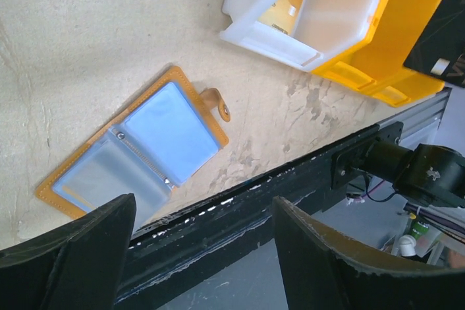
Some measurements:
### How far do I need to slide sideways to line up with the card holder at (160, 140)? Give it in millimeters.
44mm left

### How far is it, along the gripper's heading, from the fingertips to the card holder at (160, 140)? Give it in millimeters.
102mm

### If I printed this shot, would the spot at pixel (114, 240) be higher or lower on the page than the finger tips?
lower

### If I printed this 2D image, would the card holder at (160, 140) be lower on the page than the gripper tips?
no

